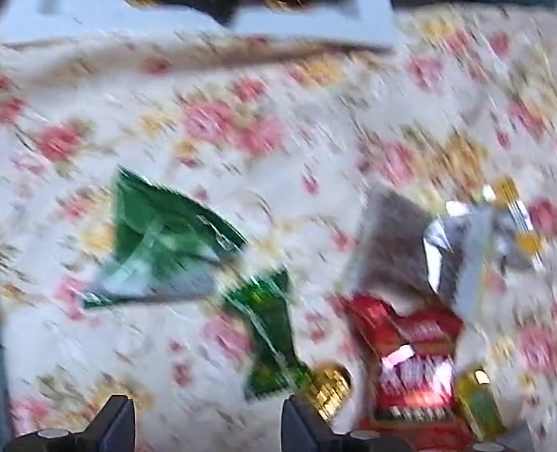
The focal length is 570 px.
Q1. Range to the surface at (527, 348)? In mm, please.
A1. 276 mm.

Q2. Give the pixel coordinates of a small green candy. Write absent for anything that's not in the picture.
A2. (268, 340)

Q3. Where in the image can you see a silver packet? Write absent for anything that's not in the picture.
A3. (469, 246)

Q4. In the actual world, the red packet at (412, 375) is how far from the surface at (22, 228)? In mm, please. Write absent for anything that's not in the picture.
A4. 196 mm.

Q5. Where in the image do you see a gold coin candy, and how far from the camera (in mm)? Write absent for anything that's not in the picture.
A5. (328, 387), 247 mm

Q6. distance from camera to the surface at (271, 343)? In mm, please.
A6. 242 mm.

